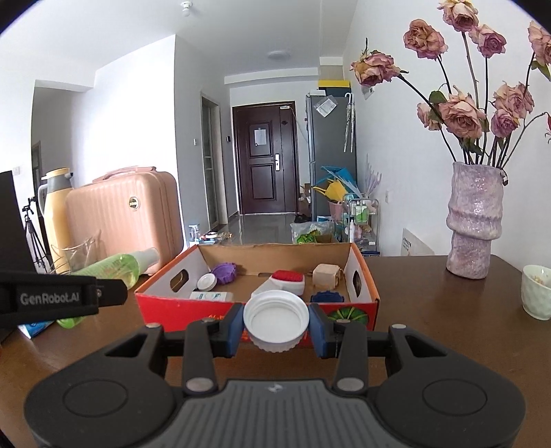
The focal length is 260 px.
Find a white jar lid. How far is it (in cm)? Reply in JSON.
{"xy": [275, 319], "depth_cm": 13.8}
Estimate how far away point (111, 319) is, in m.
0.38
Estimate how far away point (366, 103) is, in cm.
203.6
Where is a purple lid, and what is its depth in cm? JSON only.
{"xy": [225, 272], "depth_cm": 50.3}
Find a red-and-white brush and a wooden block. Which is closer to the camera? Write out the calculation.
Red-and-white brush: at (286, 281), depth ≈ 37.4 cm
Wooden block: at (325, 276), depth ≈ 45.5 cm
Compare the depths: 37.4 < 45.5
Closer to the camera: red-and-white brush
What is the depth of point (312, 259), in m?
0.51
